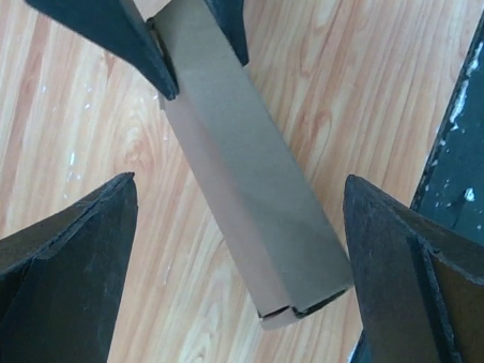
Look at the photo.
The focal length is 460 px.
Q: how far left or right do the fingers have to go to be in line with the brown paper box at x=284, y=245
Answer in centimeters.
A: Right 1.6cm
Q: Give the depth of the brown paper box at x=284, y=245 relative to the camera. Answer in centimeters.
A: 16.3cm
